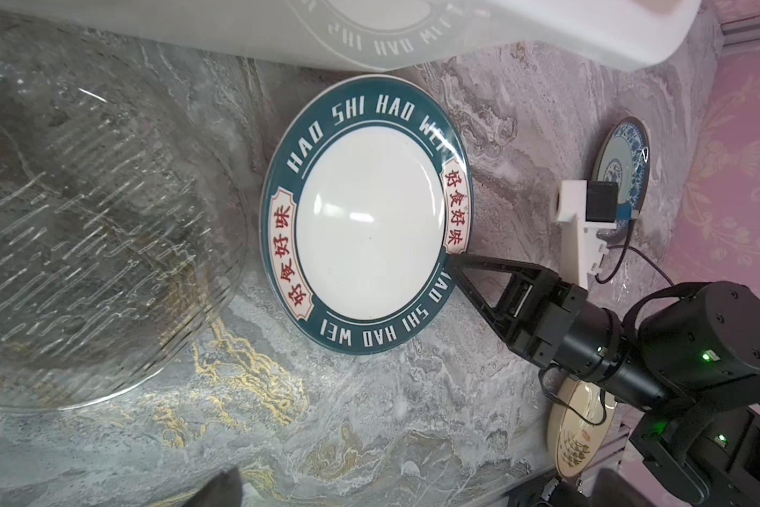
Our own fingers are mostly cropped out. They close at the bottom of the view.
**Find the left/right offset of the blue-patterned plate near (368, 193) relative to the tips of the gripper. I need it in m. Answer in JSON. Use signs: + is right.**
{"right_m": -0.032}

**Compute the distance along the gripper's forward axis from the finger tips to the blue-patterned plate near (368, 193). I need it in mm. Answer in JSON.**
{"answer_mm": 204}

